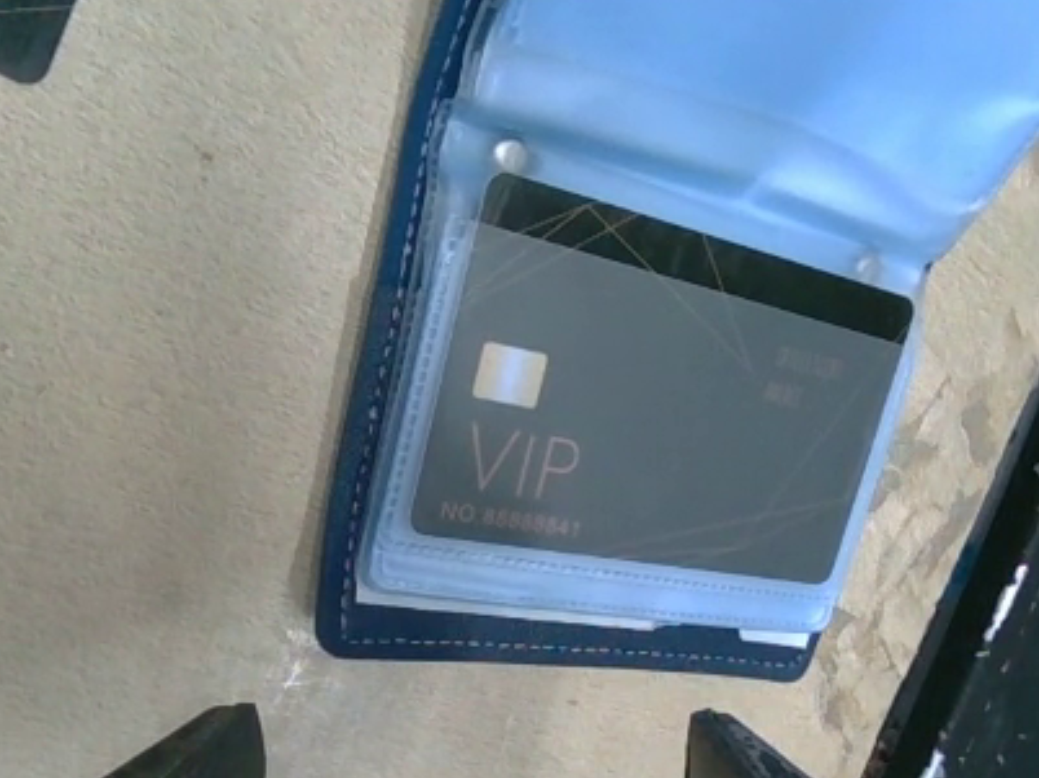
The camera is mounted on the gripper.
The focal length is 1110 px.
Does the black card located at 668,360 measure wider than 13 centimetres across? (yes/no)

no

